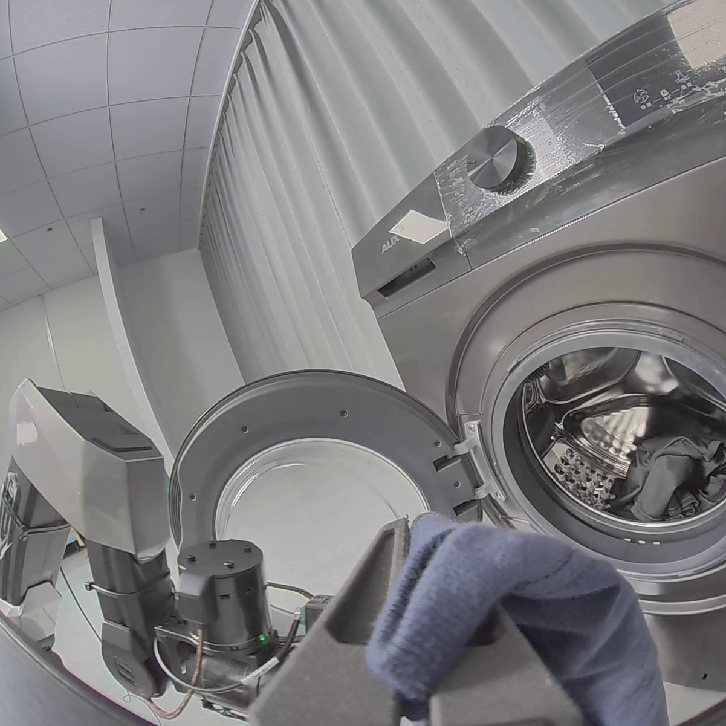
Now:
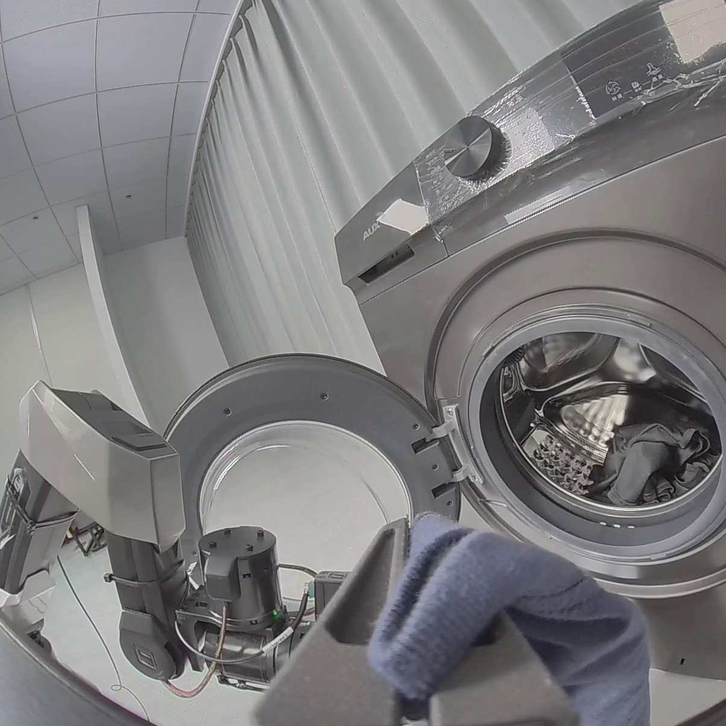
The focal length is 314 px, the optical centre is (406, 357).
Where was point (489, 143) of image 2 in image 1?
[515, 153]
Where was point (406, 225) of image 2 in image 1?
[426, 238]
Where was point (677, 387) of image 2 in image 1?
[700, 398]
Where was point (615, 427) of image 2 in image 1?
[636, 440]
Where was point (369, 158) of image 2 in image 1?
[383, 174]
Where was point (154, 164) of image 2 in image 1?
[168, 178]
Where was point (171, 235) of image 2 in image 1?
[186, 247]
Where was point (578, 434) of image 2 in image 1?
[598, 447]
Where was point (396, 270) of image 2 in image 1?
[416, 284]
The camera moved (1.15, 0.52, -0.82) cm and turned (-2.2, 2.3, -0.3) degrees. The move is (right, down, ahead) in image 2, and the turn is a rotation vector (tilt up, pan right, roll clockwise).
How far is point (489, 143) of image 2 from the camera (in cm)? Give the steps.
Same point in image 1: (515, 153)
Lens distortion: too large to triangulate
Depth by eye ≈ 23.7 cm
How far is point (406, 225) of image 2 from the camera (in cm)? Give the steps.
Same point in image 1: (426, 238)
Lens distortion: small
With the camera's turn undone = (426, 238) rotated by (2.2, -2.3, 0.3) degrees = (414, 224)
Disparity in x = 414 - 406 = 8 px, too small to triangulate
Depth by eye ≈ 35.9 cm
